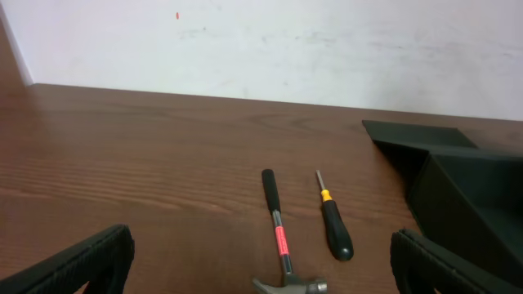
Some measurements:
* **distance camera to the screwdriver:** 279 millimetres
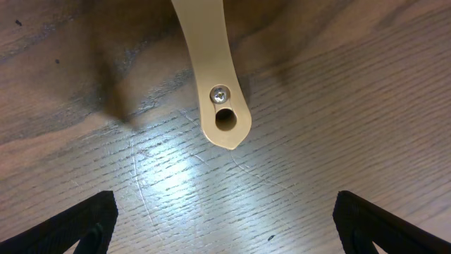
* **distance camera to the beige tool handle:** 114 millimetres
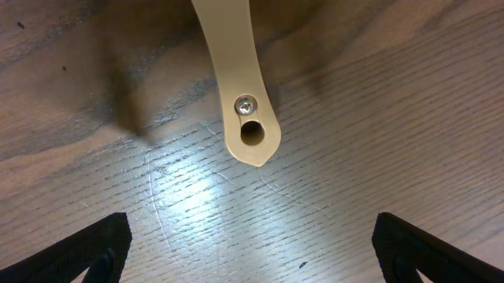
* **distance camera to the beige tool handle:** 114 millimetres
